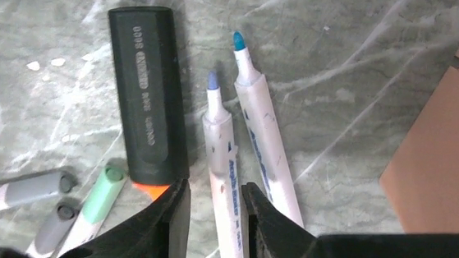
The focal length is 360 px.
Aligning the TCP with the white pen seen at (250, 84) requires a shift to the right.
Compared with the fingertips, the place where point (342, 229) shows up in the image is lower.
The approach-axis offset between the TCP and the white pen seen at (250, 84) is 2.7 cm.
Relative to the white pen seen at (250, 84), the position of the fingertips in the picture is lower.
